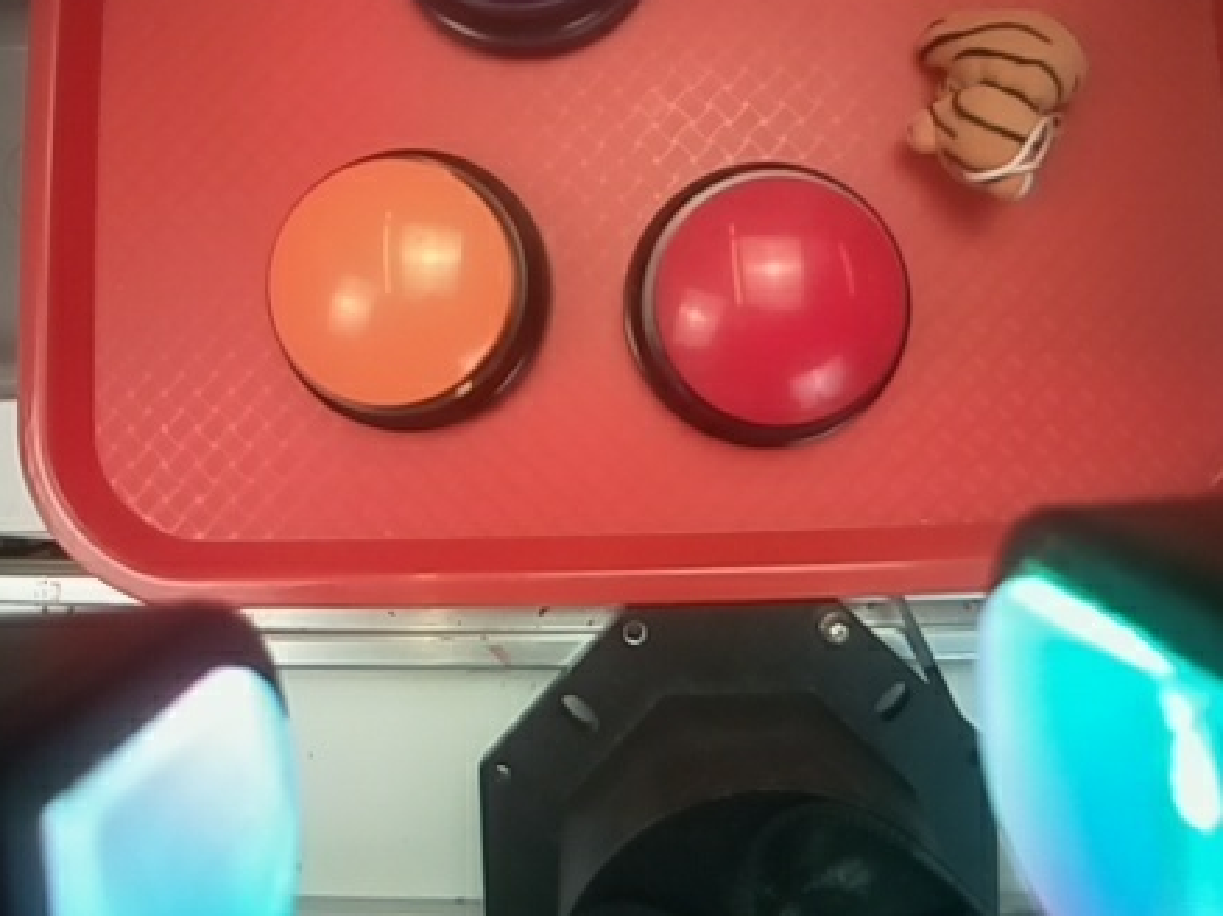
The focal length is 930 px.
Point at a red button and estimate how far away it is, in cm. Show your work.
Position in the image: (772, 303)
Edge pixels: (629, 305), (908, 305)
Span in the image = 908 - 629 = 279 px
True span ≈ 8.3 cm
Depth = focal length * true span / span in the image = 930 * 8.3 / 279 = 27.7 cm
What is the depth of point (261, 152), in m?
0.30
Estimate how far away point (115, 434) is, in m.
0.29
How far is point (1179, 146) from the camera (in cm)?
30.0
